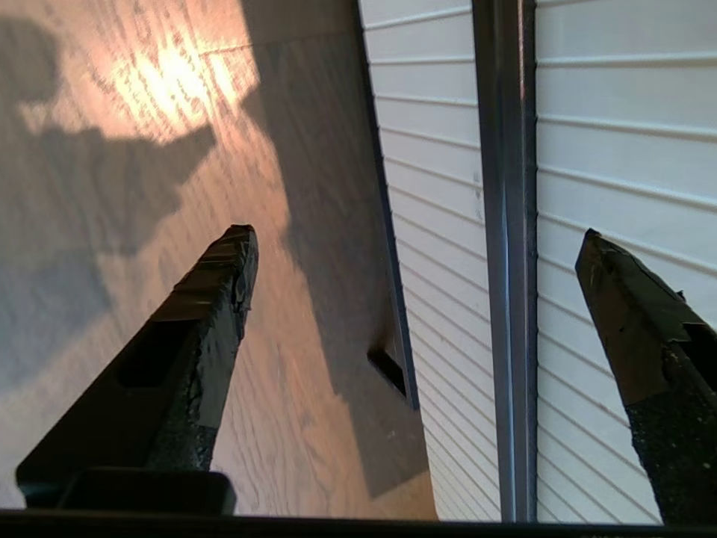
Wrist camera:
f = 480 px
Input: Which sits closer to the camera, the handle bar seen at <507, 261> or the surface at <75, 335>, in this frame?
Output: the handle bar seen at <507, 261>
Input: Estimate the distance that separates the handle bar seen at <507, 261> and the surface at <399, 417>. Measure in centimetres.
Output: approx. 42.6 cm
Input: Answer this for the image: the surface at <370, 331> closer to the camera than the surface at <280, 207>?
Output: no
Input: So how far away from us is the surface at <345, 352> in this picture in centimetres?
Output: approx. 53.3 cm
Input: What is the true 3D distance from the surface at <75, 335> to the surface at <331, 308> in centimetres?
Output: approx. 23.1 cm
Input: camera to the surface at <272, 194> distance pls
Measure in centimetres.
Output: approx. 43.9 cm
